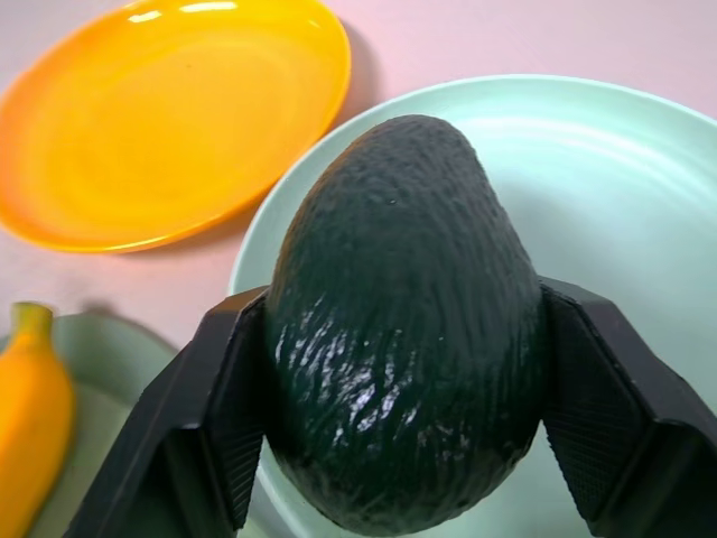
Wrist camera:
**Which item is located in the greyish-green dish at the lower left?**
A yellow banana

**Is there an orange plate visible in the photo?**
Yes, an orange plate is visible.

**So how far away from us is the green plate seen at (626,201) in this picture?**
163 mm.

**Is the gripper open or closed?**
The gripper is closed around an object.

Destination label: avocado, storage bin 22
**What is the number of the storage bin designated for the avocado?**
The designated storage bin is number 22.

